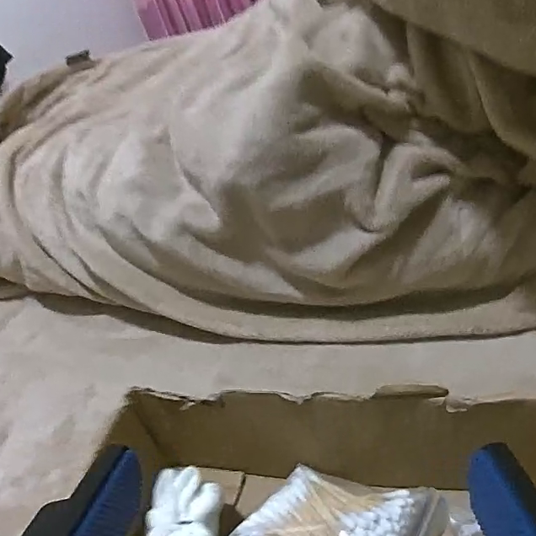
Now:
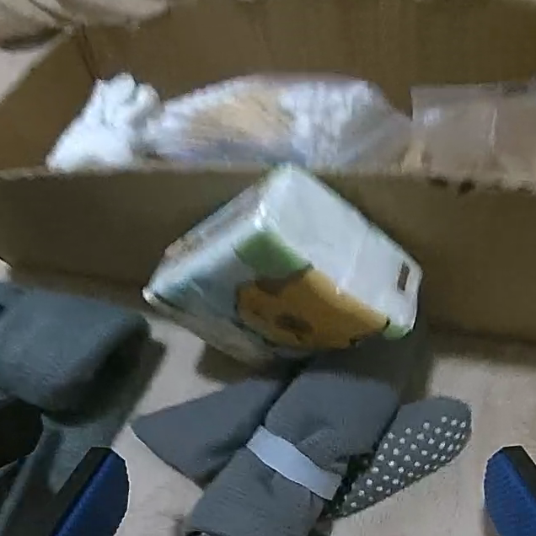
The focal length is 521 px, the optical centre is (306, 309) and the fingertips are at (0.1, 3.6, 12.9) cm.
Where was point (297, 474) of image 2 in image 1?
out of view
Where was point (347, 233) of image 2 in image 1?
out of view
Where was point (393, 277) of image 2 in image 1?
out of view
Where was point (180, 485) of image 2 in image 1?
out of view
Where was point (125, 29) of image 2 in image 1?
[179, 405]
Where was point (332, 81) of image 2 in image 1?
[379, 501]
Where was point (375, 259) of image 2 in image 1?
out of view
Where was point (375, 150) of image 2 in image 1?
out of view
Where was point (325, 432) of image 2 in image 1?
out of view
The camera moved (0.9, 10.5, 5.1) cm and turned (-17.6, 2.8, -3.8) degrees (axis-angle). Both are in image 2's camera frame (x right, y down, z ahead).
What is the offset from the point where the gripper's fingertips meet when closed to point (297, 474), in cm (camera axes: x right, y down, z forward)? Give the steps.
Same point in image 1: out of view, so can't triangulate
Depth ≈ 12.4 cm
Right of the camera ≈ -0.2 cm
Down from the camera ≈ 4.1 cm
From the fingertips = (right, down, depth) - fingertips = (-0.2, 4.1, 12.4) - (0.1, 3.6, 12.9) = (-0.3, 0.5, -0.5) cm
Between the fingers? yes
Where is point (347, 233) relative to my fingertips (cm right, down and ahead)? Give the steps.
Same point in image 1: out of view, so can't triangulate
Depth ≈ 11.6 cm
Right of the camera = (x - centre x) × depth / focal length = (347 - 306) × 11.6 / 521 = 0.9 cm
Down from the camera = (y - centre y) × depth / focal length = (233 - 309) × 11.6 / 521 = -1.7 cm
From the fingertips = (right, down, depth) - fingertips = (0.9, -1.7, 11.6) - (0.1, 3.6, 12.9) = (0.8, -5.3, -1.3) cm
Between the fingers? no
